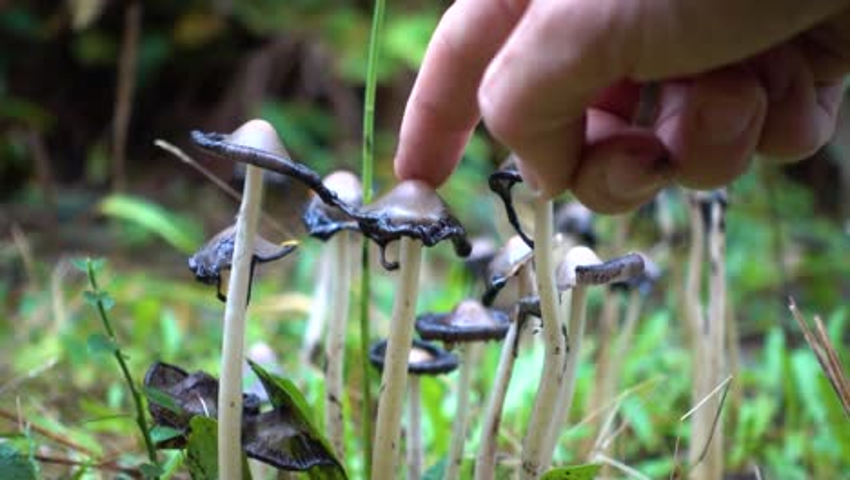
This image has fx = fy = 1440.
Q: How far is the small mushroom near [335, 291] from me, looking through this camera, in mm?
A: approx. 445 millimetres
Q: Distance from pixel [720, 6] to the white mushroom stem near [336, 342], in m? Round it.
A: approx. 0.19 metres
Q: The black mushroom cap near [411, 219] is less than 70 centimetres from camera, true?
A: yes
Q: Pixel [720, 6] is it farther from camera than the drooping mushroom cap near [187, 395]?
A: no
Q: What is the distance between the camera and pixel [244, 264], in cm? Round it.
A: approx. 36 centimetres
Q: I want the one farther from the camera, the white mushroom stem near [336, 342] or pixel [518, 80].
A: the white mushroom stem near [336, 342]
